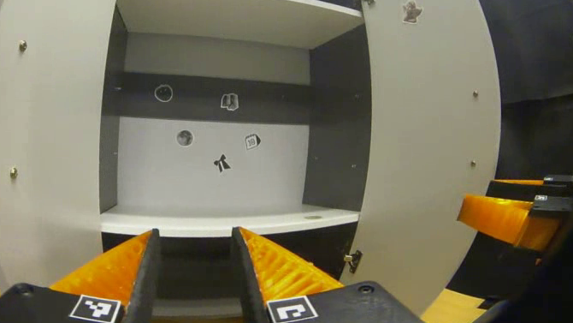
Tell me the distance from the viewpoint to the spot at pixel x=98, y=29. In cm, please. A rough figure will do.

23 centimetres.

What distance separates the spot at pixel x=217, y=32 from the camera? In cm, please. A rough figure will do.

53 centimetres.

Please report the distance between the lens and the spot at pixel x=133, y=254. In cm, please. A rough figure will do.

11 centimetres.

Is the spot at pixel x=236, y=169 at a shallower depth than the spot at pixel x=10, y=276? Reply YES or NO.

NO.

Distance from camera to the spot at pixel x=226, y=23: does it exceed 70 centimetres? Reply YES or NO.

NO.

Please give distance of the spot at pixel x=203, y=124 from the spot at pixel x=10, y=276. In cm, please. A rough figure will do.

56 centimetres.

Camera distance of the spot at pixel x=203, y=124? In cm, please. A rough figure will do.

61 centimetres.

